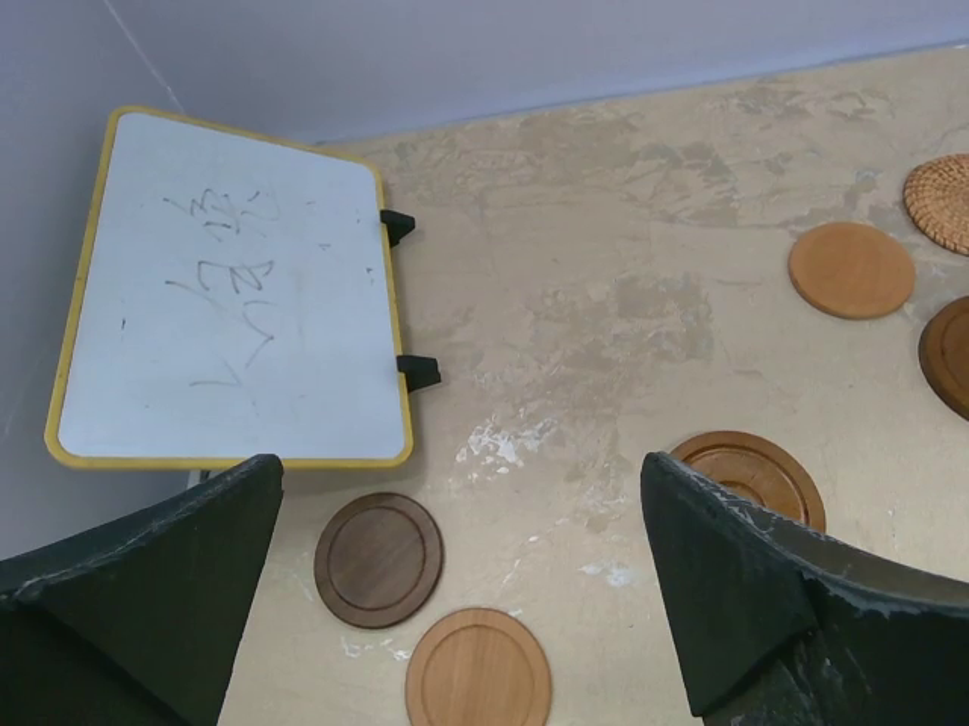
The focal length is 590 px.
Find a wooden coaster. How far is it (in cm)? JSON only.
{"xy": [479, 672], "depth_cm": 36.2}
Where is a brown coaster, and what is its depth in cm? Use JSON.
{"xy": [379, 563], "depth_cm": 39.9}
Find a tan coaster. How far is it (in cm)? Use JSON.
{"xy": [936, 188], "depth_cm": 48.1}
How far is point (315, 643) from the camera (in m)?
0.39
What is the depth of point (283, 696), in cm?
37.4
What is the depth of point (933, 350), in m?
0.41
